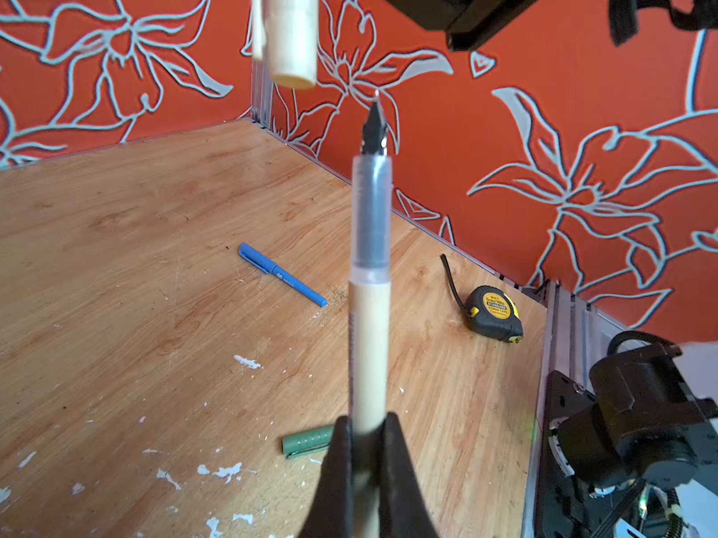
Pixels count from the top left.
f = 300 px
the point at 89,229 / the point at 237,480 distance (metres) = 0.33
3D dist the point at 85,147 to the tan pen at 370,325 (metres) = 0.63
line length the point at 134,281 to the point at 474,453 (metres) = 0.40
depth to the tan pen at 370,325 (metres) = 0.08
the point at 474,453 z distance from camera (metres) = 0.32
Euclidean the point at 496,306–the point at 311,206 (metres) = 0.33
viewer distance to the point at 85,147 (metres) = 0.48
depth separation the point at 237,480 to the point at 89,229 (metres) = 0.12
